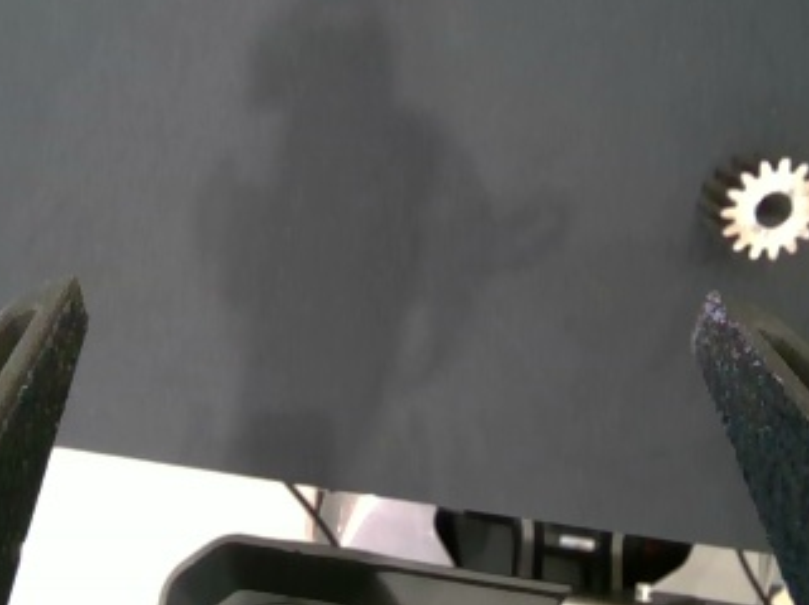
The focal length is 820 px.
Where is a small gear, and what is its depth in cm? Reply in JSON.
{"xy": [762, 197], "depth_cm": 33.1}
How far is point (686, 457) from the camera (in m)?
0.40
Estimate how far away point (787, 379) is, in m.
0.10
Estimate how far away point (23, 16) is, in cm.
33.8
